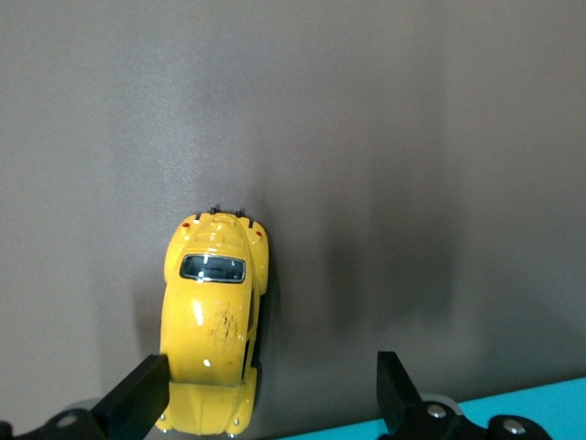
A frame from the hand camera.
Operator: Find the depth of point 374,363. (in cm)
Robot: about 18 centimetres
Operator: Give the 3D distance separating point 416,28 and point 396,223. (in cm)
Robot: about 9 centimetres
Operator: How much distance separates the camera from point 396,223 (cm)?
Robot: about 18 centimetres
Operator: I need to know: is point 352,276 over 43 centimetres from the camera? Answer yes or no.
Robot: no
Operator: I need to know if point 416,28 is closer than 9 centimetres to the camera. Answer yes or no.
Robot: no
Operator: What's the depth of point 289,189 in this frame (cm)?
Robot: about 17 centimetres
